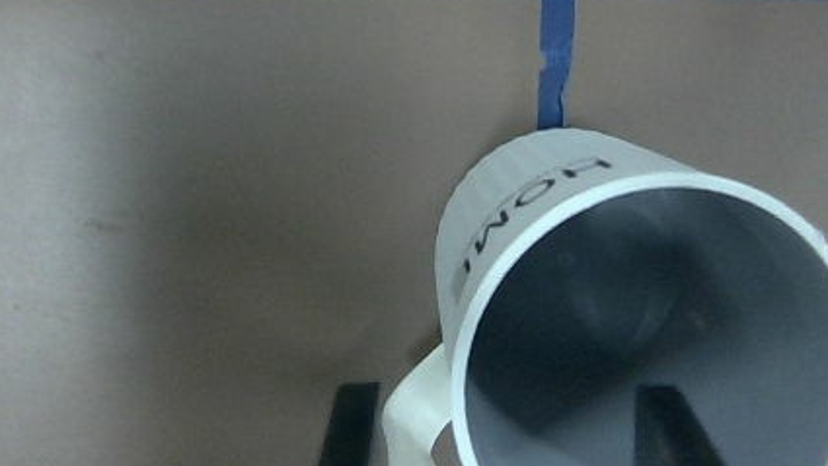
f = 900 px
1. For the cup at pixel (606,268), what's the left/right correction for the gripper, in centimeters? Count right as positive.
+3.8
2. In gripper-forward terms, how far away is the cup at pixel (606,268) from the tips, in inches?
4.3
